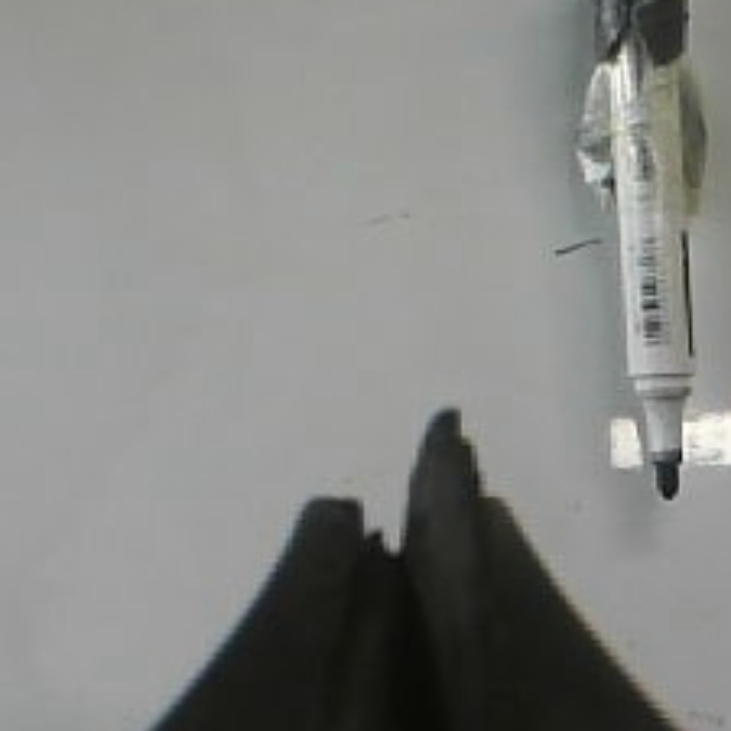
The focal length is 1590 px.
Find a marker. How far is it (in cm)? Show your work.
Location: (654, 222)
Edges: (592, 191), (700, 191)
Span in the image = 700 - 592 = 108 px
Actual span: about 2.5 cm
Distance = focal length * actual span / span in the image = 1590 * 2.5 / 108 = 36.8 cm
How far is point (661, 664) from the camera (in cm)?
35.4
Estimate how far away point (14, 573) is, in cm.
36.8
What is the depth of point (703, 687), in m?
0.352
